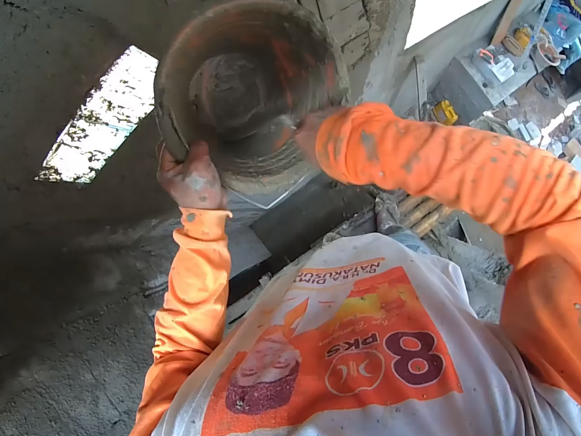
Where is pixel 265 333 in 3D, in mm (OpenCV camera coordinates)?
(-22, 103, 256)

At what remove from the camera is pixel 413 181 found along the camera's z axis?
0.238m

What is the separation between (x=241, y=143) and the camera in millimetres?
472

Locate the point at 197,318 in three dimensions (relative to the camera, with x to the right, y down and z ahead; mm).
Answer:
(-112, 122, 340)

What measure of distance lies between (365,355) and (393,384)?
0.113 ft

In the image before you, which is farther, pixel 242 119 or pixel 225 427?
pixel 242 119

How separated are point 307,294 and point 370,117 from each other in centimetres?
19.9

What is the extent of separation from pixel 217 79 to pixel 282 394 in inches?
18.14

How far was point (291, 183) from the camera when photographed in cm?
40.2

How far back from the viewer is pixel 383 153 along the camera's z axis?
243 mm

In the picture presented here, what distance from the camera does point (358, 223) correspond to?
126.5 centimetres

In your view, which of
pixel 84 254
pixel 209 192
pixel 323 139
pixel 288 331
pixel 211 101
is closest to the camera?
pixel 288 331

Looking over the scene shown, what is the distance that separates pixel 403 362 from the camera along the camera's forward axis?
0.550ft

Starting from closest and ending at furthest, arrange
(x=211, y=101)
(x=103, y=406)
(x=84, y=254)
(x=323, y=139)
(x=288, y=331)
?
(x=288, y=331)
(x=323, y=139)
(x=211, y=101)
(x=103, y=406)
(x=84, y=254)

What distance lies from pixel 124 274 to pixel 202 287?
40.38 inches

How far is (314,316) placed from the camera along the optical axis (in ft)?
0.916

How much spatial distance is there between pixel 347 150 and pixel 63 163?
62.2 centimetres

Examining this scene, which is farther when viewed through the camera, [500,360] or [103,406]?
[103,406]

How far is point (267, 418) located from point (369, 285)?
0.649 feet

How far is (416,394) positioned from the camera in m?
0.142

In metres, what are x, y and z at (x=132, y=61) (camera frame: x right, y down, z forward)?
(-0.291, -0.303, 0.454)

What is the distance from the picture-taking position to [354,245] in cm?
43.4

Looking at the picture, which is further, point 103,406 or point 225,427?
point 103,406
